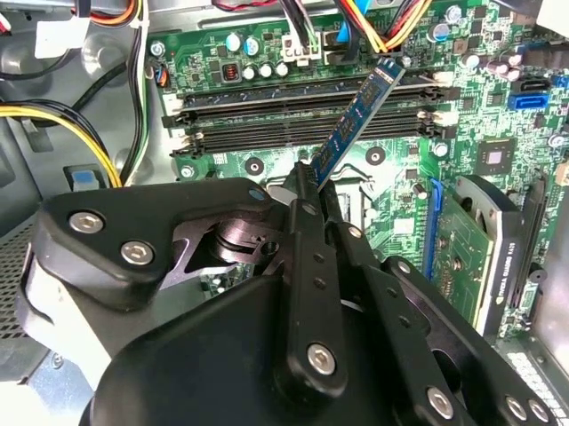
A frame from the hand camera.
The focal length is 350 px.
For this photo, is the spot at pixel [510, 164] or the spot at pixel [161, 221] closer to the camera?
The spot at pixel [161, 221]
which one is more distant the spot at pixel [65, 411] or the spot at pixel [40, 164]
The spot at pixel [40, 164]
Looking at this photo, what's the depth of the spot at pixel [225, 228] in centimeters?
11.2cm
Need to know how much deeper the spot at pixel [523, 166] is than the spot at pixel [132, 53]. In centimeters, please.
2.9cm
